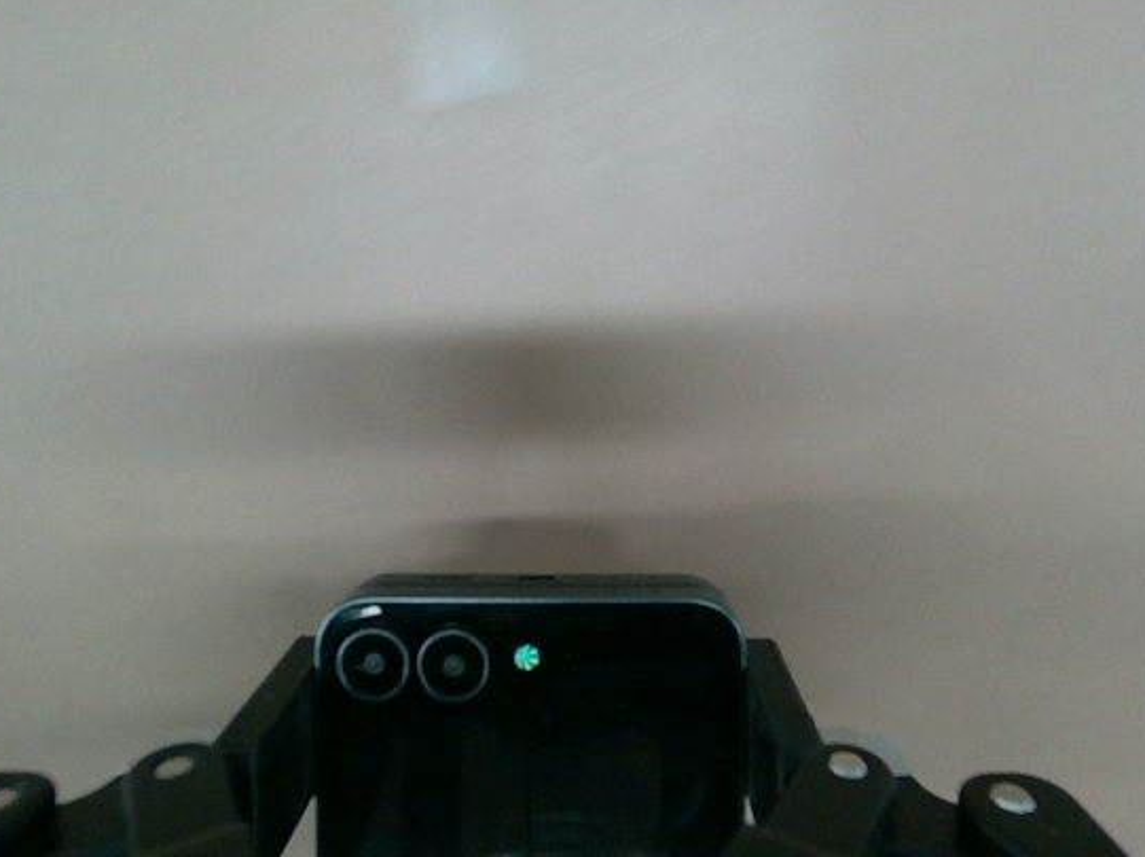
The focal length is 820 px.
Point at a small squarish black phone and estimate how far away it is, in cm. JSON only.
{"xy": [506, 714], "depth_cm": 13.2}
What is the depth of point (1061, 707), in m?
0.23
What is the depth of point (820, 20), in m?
0.20
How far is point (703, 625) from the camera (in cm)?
13.3
